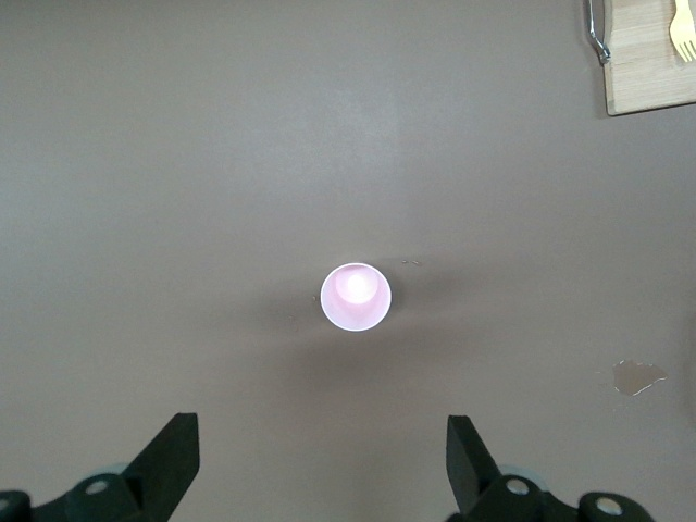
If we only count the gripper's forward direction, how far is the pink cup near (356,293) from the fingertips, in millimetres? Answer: Close to 378 millimetres.
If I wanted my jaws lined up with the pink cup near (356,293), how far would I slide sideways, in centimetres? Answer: Roughly 1.6 centimetres to the right for the pink cup near (356,293).
